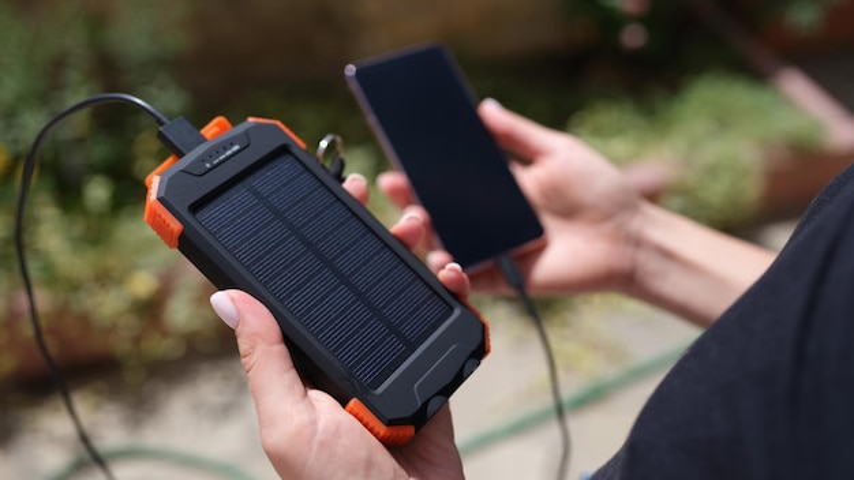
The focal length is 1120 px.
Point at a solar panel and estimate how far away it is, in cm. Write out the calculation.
Location: (326, 266)
Opposite edges: (233, 184), (414, 351)
Size in pixels = √((414 − 233)² + (351 − 184)²) = 246 px
Physical size ≈ 9.5 cm
Depth = focal length × physical size ÷ size in pixels = 1120 × 9.5 ÷ 246 = 43.3 cm
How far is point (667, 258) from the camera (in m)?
0.55
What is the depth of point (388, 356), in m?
0.42
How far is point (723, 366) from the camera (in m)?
0.34
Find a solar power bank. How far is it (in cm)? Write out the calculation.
Location: (319, 273)
Opposite edges: (188, 153), (448, 396)
Size in pixels = √((448 − 188)² + (396 − 153)²) = 356 px
Physical size ≈ 13.6 cm
Depth = focal length × physical size ÷ size in pixels = 1120 × 13.6 ÷ 356 = 42.8 cm
